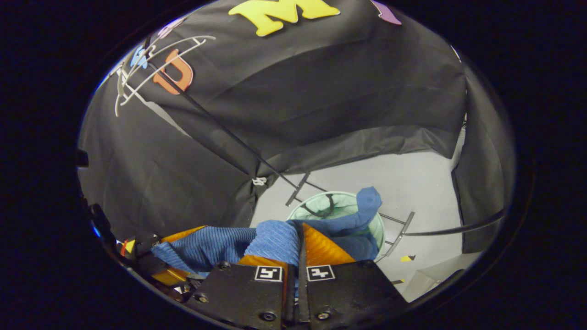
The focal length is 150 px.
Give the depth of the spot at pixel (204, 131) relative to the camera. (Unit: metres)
0.820
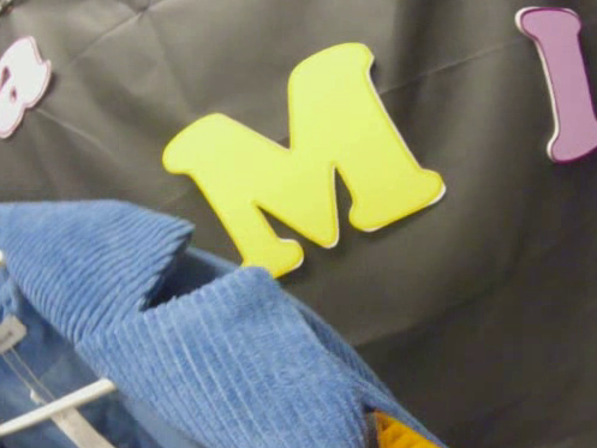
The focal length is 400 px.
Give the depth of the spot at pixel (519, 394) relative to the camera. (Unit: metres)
0.636
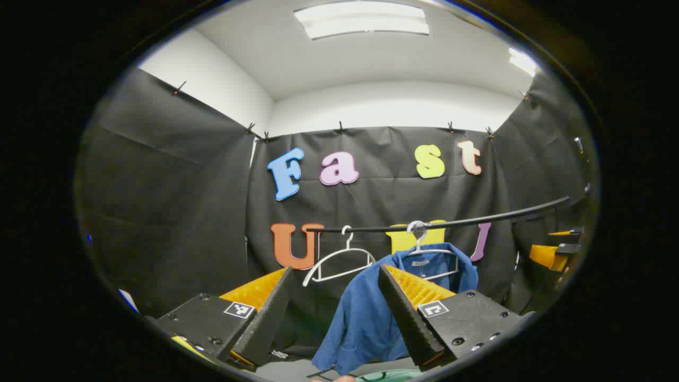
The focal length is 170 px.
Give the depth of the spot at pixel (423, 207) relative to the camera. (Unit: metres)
0.748
